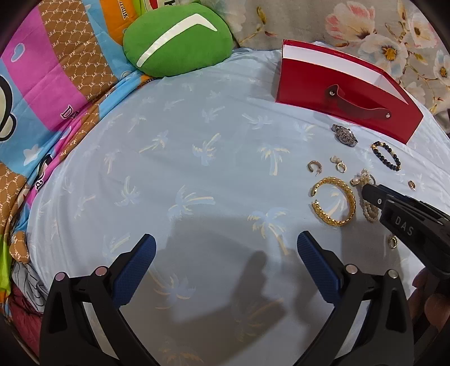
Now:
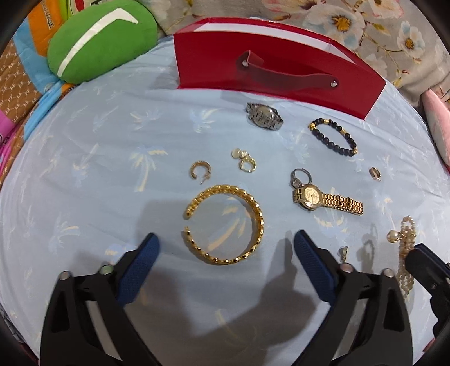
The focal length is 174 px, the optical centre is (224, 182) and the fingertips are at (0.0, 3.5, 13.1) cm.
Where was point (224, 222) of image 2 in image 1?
[333, 200]
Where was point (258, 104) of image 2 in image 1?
[340, 126]
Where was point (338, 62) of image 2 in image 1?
[392, 99]
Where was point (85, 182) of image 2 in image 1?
[214, 162]
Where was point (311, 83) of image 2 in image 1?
[373, 114]
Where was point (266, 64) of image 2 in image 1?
[346, 97]
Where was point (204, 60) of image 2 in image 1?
[301, 84]
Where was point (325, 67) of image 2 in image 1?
[383, 103]
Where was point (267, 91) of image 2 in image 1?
[343, 116]
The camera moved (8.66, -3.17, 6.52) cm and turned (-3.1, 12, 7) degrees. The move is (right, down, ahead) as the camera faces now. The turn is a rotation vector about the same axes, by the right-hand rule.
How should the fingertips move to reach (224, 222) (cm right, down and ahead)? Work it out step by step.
Match in image 1: (333, 200)
Lens distortion: too large to triangulate
Estimated depth ≈ 12.6 cm
Right of the camera = (x - centre x) × depth / focal length = (224 - 224) × 12.6 / 174 = 0.0 cm
Down from the camera = (y - centre y) × depth / focal length = (222 - 182) × 12.6 / 174 = 2.9 cm
Offset = (right, down, depth) - fingertips = (0.0, 2.9, 12.6) - (0.0, 3.5, 13.1) = (0.0, -0.6, -0.5) cm
Between the fingers? yes
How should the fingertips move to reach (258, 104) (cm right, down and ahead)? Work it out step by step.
Match in image 1: (340, 126)
Lens distortion: too large to triangulate
Estimated depth ≈ 19.0 cm
Right of the camera ≈ 4.0 cm
Down from the camera ≈ -9.4 cm
Offset = (right, down, depth) - fingertips = (4.0, -9.4, 19.0) - (0.0, 3.5, 13.1) = (4.0, -12.9, 5.9) cm
Between the fingers? no
